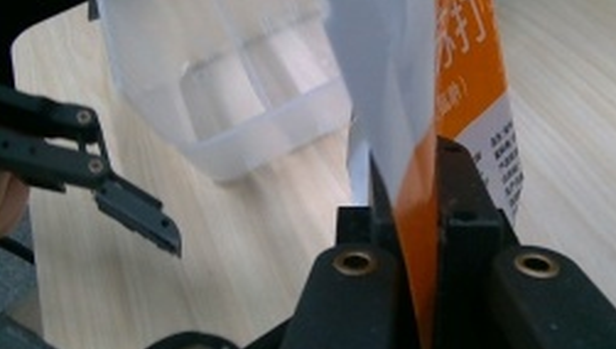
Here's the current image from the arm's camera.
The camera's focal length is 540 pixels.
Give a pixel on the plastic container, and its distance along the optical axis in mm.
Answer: (246, 87), 395 mm
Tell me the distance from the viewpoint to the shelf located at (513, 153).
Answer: not in the image
